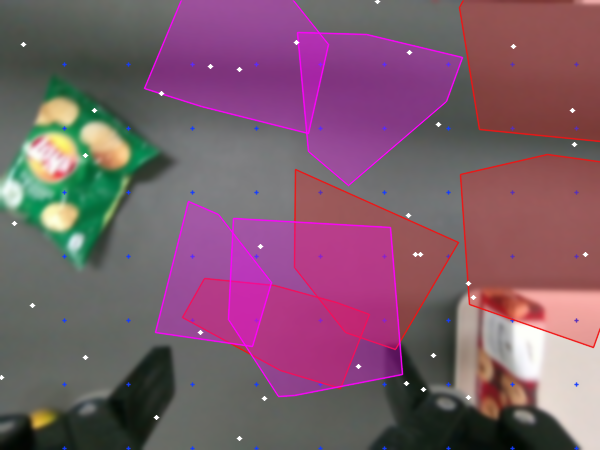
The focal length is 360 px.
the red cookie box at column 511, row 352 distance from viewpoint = 44.7 centimeters
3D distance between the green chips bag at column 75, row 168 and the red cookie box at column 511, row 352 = 61.0 centimeters
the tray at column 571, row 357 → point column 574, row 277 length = 12.0 centimeters
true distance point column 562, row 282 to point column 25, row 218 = 77.8 centimeters
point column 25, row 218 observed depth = 49.9 centimeters
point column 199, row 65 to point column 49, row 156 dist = 23.8 centimeters
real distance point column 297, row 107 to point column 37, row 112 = 37.5 centimeters
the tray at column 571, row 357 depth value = 53.8 centimeters
